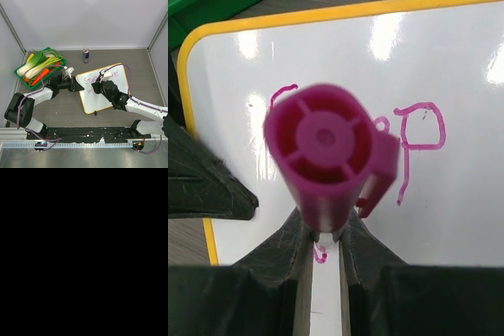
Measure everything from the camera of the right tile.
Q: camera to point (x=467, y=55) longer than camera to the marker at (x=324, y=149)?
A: yep
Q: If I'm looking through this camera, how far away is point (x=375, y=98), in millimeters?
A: 177
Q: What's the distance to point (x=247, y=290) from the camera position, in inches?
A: 1.6
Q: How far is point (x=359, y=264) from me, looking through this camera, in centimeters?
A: 8.2
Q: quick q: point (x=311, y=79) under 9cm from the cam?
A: nope
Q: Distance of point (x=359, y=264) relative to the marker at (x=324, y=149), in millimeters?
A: 37
